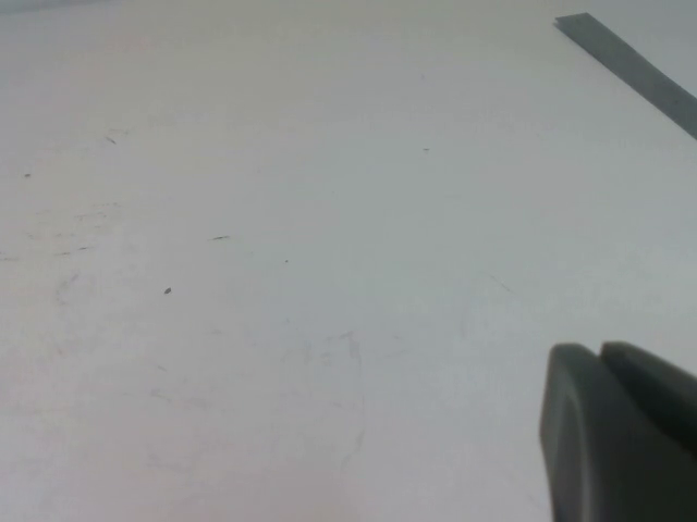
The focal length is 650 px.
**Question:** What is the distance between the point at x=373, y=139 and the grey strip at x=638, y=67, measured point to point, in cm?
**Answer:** 20.8cm.

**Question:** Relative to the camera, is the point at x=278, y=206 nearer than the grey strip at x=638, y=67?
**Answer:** Yes.

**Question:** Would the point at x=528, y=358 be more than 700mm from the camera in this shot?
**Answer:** No.

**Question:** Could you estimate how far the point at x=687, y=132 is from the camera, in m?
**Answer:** 0.411m.

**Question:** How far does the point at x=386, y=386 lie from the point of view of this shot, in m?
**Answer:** 0.281m.

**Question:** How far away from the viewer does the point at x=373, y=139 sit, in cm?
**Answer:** 43.9cm.

